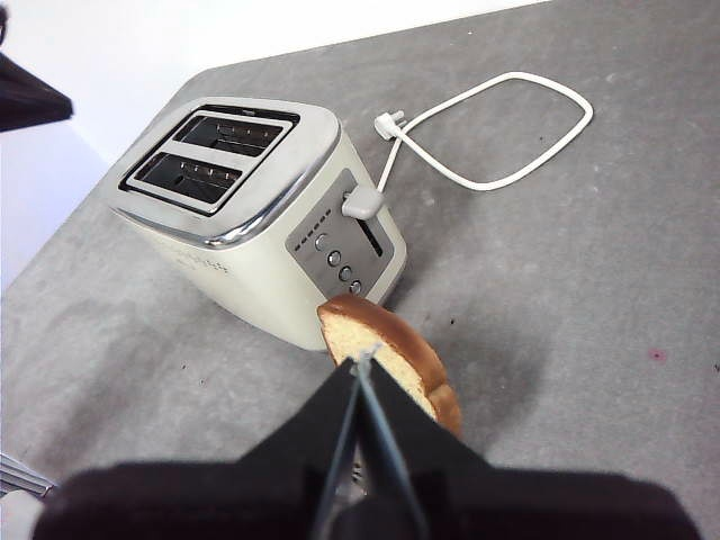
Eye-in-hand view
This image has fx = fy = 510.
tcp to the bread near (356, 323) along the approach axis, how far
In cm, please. About 17.1 centimetres.
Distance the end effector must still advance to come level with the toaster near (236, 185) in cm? About 26.4 centimetres.
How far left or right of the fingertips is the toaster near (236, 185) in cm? 9.9 centimetres to the left.
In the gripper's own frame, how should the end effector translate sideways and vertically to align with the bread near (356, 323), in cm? 0.8 centimetres to the left, then 7.6 centimetres down.
